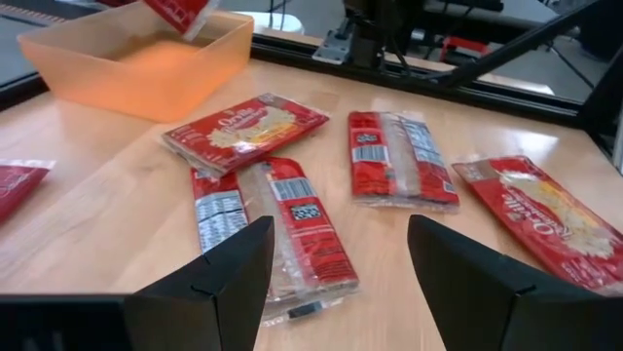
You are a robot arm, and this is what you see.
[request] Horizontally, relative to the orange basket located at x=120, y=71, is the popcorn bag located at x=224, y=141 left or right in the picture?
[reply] Right.
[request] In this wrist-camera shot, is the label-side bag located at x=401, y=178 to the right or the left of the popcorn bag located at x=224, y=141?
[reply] Right.
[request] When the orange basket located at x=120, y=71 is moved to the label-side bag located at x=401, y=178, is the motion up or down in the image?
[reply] Down.
